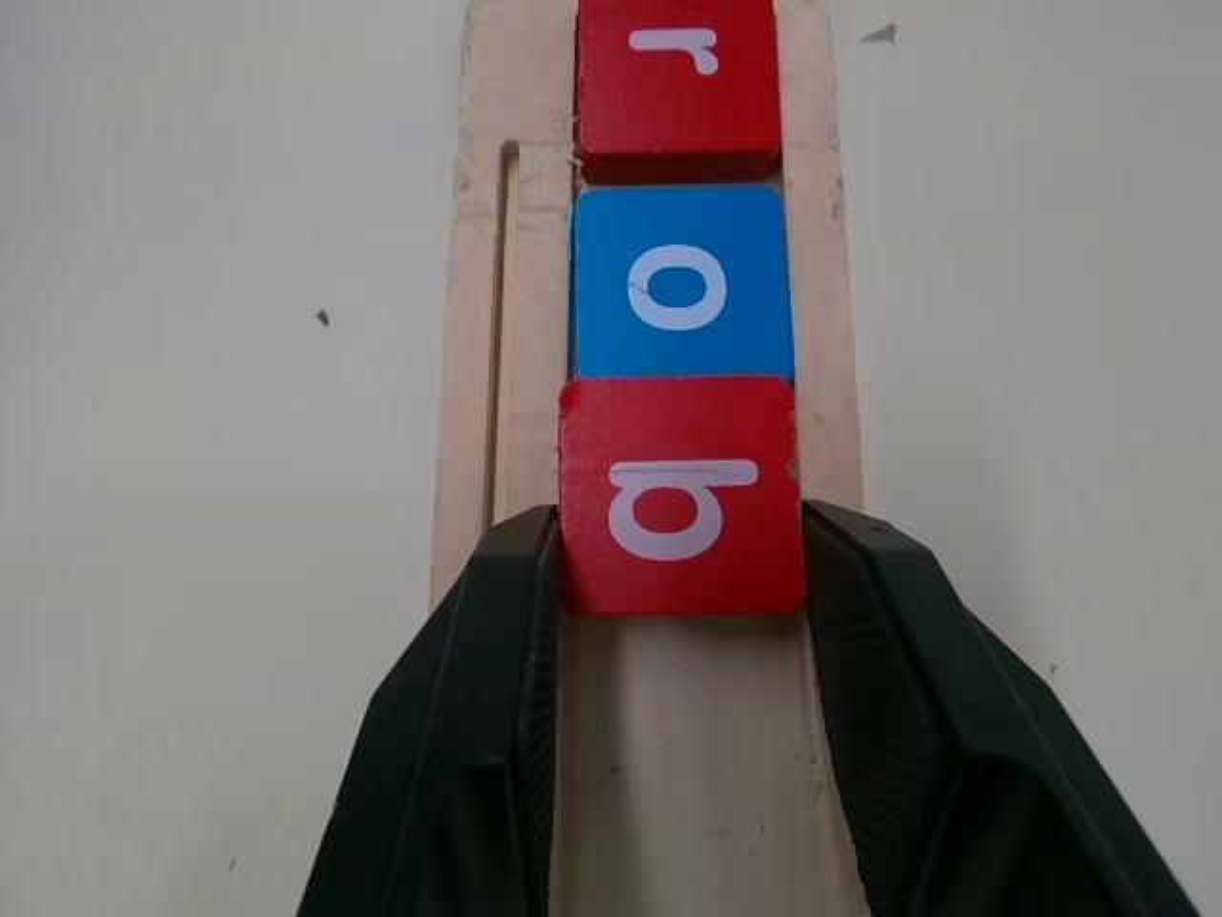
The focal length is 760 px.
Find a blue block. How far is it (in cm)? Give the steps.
Position in the image: (680, 268)
Endpoints: (575, 282), (787, 282)
Apparent span = 787 − 575 = 212 px
True span ≈ 2.9 cm
Distance from the camera = focal length × true span / apparent span = 760 × 2.9 / 212 = 10.4 cm
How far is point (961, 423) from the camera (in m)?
0.110
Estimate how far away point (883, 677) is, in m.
0.070
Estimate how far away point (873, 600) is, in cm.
7.3
